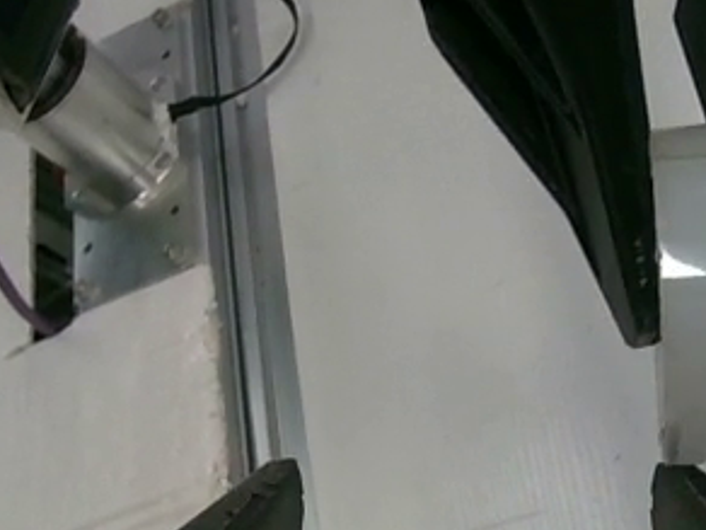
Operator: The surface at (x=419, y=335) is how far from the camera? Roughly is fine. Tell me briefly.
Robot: About 0.45 meters from the camera.
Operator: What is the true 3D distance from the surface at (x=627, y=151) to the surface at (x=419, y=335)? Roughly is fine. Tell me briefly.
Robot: approx 0.32 meters
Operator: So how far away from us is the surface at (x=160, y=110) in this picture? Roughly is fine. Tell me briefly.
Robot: The depth is 0.57 meters.
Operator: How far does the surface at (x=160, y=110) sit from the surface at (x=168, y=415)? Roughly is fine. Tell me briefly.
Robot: About 0.18 meters.
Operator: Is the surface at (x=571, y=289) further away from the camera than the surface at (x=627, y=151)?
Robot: yes
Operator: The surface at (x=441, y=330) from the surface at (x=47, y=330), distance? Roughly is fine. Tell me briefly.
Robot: Looks like 0.24 meters.
